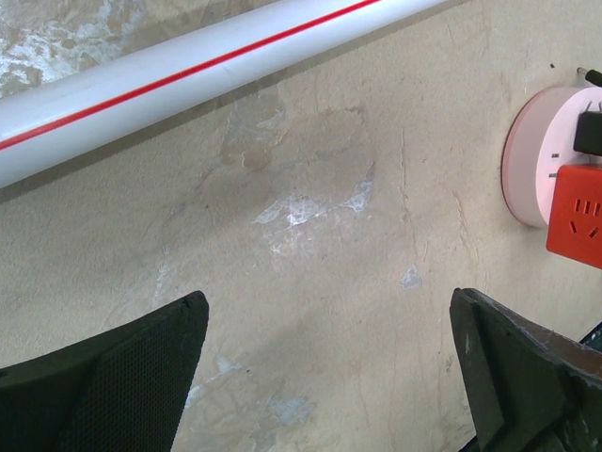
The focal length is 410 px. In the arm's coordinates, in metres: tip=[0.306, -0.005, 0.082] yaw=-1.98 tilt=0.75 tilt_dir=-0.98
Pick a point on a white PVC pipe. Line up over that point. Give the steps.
White PVC pipe: pixel (33, 129)
Spot straight below the gripper: (276, 245)
Gap right in the picture ~ -0.090 m
Gap up in the picture ~ 0.058 m
Picture right, in the arm's axes = (cos(yaw), sin(yaw)) = (cos(-1.98), sin(-1.98)) = (-0.398, -0.917)
Picture up, in the arm's axes = (-sin(yaw), cos(yaw)) = (0.917, -0.398)
Move = gap right * picture right + gap up * picture up = -0.090 * (-0.398, -0.917) + 0.058 * (0.917, -0.398) = (0.089, 0.059) m
New position = tip + move = (0.306, -0.005) + (0.089, 0.059) = (0.395, 0.054) m
Length of the move = sqrt(0.089**2 + 0.059**2) = 0.107 m
Already lined up (within 0.02 m)? 0.107 >= 0.02, so no
